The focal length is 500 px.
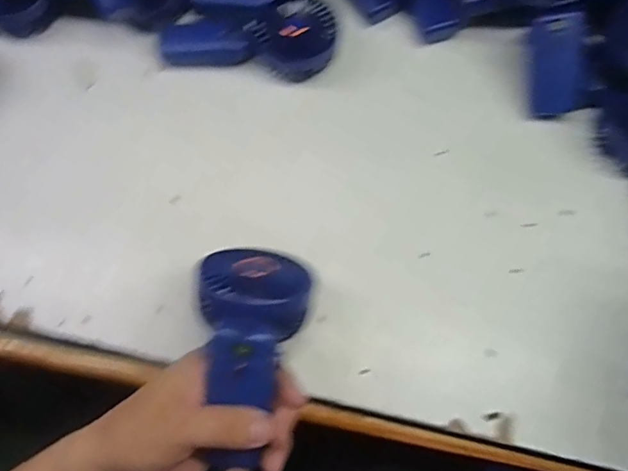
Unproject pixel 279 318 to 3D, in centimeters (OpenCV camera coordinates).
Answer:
(-2.3, 5.5, 33.7)

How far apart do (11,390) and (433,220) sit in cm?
96.9

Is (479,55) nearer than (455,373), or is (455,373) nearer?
(455,373)

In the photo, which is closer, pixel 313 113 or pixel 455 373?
pixel 455 373

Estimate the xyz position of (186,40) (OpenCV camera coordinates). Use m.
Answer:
(-0.128, -0.196, 0.477)

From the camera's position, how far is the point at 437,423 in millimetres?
421

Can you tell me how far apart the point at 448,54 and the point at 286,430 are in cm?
40.5

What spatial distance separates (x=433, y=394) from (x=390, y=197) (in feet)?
0.569

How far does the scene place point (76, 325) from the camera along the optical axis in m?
0.417

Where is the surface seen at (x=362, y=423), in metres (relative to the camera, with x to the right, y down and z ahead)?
(0.038, 0.152, 0.430)

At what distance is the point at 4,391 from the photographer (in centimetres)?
99.8

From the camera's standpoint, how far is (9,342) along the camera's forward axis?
422mm

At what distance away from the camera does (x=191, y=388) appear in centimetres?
32.1

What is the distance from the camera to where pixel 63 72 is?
1.625 feet

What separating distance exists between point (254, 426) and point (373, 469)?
0.298m

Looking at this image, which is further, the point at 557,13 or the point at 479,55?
the point at 479,55

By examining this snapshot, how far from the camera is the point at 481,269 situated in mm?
462

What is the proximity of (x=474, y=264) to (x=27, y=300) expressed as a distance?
0.395 metres

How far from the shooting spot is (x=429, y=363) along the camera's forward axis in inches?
17.30

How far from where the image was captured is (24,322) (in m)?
0.416

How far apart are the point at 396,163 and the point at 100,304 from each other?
0.988ft
